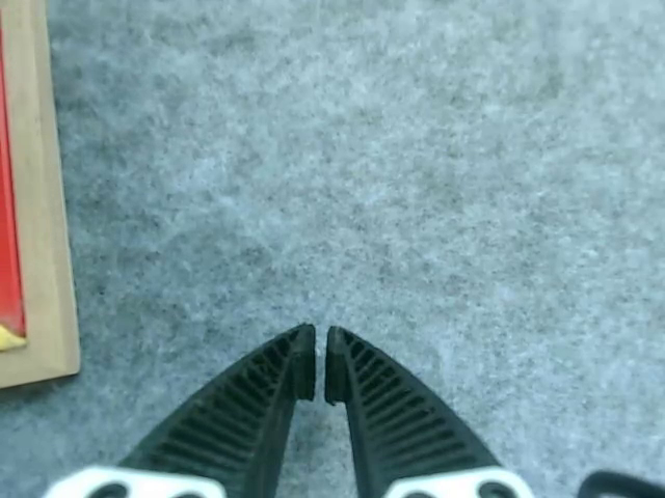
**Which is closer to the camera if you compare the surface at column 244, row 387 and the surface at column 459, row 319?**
the surface at column 244, row 387

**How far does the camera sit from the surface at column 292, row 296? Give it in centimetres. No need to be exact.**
13 cm

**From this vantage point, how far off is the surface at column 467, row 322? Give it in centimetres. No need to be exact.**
13 cm

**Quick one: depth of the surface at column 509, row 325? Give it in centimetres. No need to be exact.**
13 cm

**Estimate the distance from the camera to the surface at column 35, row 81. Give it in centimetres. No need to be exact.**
14 cm

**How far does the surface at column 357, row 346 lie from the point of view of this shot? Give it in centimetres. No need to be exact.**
12 cm

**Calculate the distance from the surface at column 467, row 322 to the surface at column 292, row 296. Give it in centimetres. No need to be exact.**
5 cm

